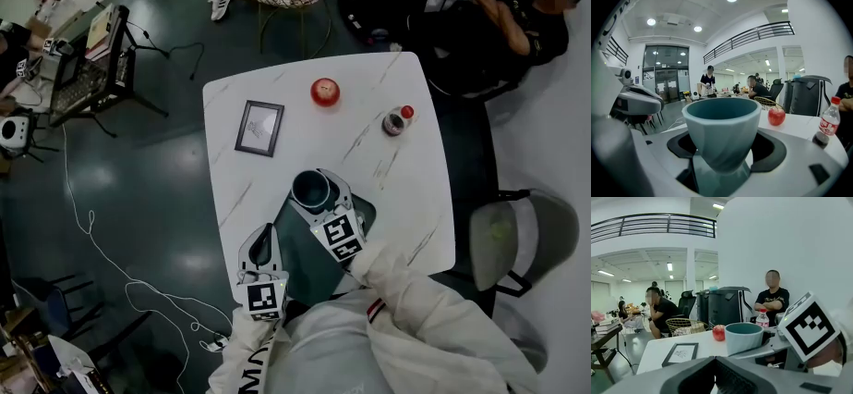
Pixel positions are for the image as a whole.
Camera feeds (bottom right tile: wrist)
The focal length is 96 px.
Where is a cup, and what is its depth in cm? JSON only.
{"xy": [744, 337], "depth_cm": 15.7}
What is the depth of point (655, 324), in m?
1.371
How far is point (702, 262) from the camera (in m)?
4.111
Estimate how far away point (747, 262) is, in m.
1.733
